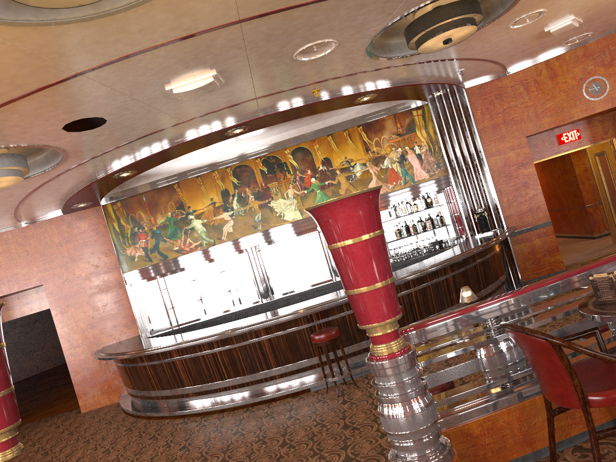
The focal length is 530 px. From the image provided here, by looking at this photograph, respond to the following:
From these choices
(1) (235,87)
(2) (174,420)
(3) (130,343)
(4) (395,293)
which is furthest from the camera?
(3) (130,343)

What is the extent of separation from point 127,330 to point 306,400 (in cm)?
475

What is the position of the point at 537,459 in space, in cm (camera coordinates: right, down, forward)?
(122, 118, 284)

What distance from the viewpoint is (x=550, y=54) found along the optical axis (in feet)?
28.9

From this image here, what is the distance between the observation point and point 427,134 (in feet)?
31.5

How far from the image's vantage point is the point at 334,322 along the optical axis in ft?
22.5

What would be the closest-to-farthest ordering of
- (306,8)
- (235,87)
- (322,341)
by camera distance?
(306,8)
(235,87)
(322,341)

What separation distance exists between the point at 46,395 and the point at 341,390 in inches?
402

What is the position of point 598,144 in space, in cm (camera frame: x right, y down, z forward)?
(524, -170, 964)

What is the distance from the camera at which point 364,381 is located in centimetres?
651

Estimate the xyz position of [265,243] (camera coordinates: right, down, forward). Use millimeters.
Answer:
(-793, 103, 9976)

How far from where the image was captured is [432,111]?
9471 millimetres

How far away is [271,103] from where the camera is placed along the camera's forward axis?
6611 mm

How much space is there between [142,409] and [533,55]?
824 centimetres

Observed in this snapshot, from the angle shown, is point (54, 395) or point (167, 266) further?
point (54, 395)

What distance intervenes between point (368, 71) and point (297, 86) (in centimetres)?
93

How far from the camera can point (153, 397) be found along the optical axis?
791cm

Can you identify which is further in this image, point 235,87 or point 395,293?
point 235,87

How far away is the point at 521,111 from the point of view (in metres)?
9.21

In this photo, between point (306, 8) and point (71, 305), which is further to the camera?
point (71, 305)

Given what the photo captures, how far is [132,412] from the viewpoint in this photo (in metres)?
8.21

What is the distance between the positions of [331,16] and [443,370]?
10.1ft

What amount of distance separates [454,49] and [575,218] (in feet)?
24.3
